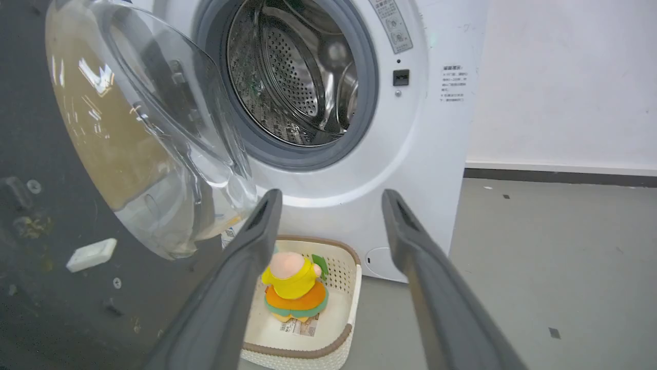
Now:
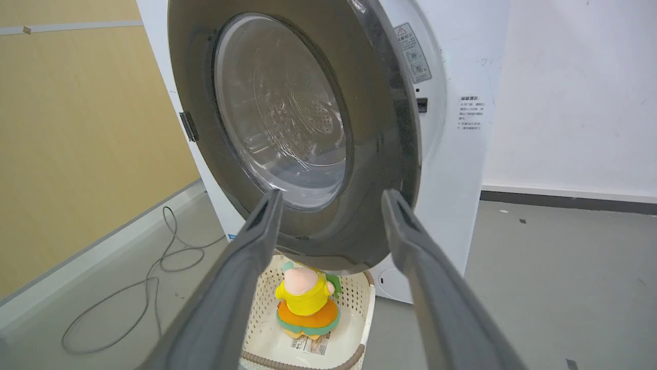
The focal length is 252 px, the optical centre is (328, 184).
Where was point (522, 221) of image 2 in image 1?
[506, 196]
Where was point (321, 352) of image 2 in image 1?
[310, 334]
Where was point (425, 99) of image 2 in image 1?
[406, 71]
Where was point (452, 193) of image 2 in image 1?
[436, 169]
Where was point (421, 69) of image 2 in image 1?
[401, 38]
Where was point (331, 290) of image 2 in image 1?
[318, 272]
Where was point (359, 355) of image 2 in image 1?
[346, 334]
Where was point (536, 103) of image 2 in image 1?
[519, 78]
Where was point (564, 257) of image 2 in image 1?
[545, 230]
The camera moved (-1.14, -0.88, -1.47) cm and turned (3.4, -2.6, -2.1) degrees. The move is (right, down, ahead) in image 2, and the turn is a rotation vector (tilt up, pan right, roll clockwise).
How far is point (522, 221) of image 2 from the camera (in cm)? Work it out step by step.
Match in image 1: (506, 196)
Lens distortion: small
Corrected for the turn = (506, 196) rotated by (-3.4, 2.6, 2.1) degrees = (524, 219)
Parallax in x = 524 - 522 = 2 px, too small to triangulate
Depth ≈ 79.9 cm
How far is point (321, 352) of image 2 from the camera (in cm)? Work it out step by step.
Match in image 1: (310, 334)
Lens distortion: small
Corrected for the turn = (310, 334) rotated by (-3.4, 2.6, 2.1) degrees = (315, 354)
Parallax in x = 315 - 321 = -6 px, too small to triangulate
Depth ≈ 53.6 cm
